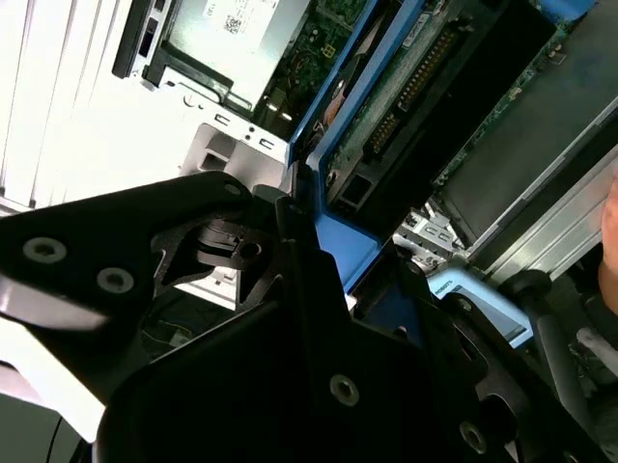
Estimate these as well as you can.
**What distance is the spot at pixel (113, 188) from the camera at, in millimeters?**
512 millimeters

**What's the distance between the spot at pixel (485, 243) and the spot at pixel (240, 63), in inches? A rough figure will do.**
10 inches

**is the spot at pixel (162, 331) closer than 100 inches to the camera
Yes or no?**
yes

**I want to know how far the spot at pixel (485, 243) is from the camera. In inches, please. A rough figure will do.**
14 inches

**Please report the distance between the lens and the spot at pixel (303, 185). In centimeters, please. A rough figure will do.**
15 centimeters

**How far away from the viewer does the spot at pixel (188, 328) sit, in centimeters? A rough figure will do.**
175 centimeters

